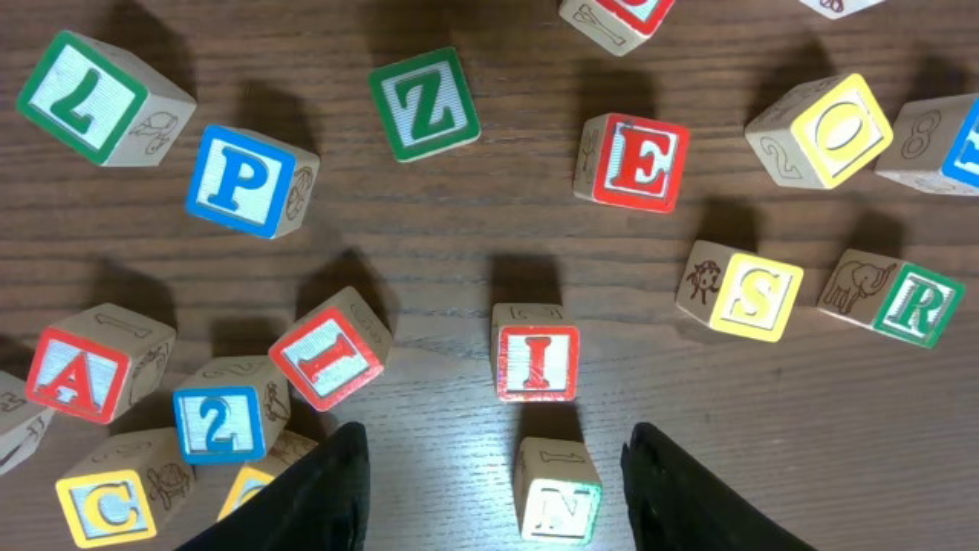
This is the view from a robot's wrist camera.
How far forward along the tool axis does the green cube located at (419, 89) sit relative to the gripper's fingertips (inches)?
3.9 inches
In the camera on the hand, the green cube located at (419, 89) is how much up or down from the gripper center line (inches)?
2.2 inches up
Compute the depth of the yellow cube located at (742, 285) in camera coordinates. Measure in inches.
7.2 inches
